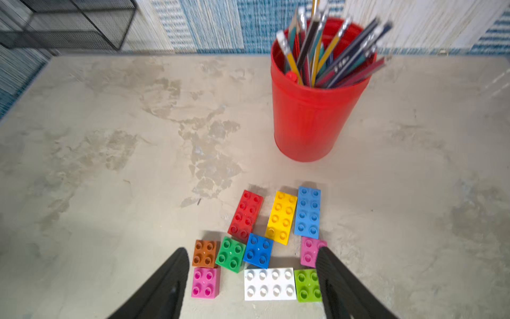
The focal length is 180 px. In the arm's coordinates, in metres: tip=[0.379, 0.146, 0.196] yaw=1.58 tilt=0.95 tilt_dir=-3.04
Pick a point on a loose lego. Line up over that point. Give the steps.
Loose lego: pixel (280, 215)
Spot straight below the gripper: (268, 259)
Gap right in the picture ≈ 0.018 m
Gap up in the picture ≈ 0.053 m
Picture right, in the arm's axes = (cos(yaw), sin(yaw)) = (cos(1.58), sin(1.58)) = (-0.009, 1.000)
Picture up, in the arm's axes = (-sin(yaw), cos(yaw)) = (-1.000, -0.009)
Move = gap right · picture right + gap up · picture up = 0.018 · (-0.009, 1.000) + 0.053 · (-1.000, -0.009) = (-0.053, 0.018) m
Target = tip + move = (0.379, 0.146) + (-0.053, 0.018) = (0.326, 0.164) m
Distance to move = √((-0.053)² + 0.018²) = 0.056 m
Already lined up (within 0.02 m)? 0.056 ≥ 0.02, so no
